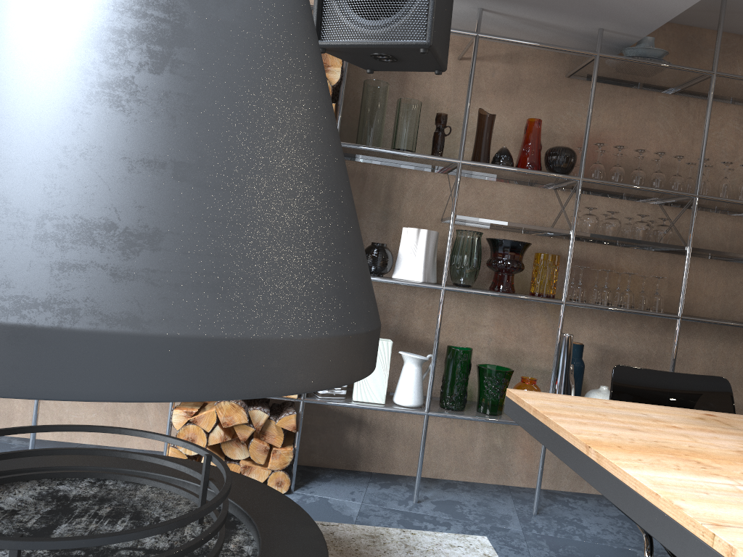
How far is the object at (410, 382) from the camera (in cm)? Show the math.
Edge pixels: (416, 354), (408, 407)
Real span ~ 25.3 cm
Span in the image = sqrt((416 - 408)**2 + (407 - 354)**2) = 54 px
Focal length ~ 640 px
Distance from the camera = focal length * real span / span in the image = 640 * 25.3 / 54 = 299.9 cm
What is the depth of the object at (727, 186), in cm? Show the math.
Edge pixels: (725, 163), (727, 209)
Real span ~ 23.1 cm
Span in the image = sqrt((727 - 725)**2 + (209 - 163)**2) = 46 px
Distance from the camera = focal length * real span / span in the image = 640 * 23.1 / 46 = 321.4 cm
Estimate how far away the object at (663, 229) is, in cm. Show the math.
Edge pixels: (663, 218), (663, 243)
Real span ~ 12.3 cm
Span in the image = 243 - 218 = 25 px
Distance from the camera = focal length * real span / span in the image = 640 * 12.3 / 25 = 314.9 cm
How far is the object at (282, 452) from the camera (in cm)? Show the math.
Edge pixels: (287, 431), (278, 470)
Real span ~ 18.6 cm
Span in the image = sqrt((287 - 278)**2 + (470 - 431)**2) = 40 px
Distance from the camera = focal length * real span / span in the image = 640 * 18.6 / 40 = 297.6 cm
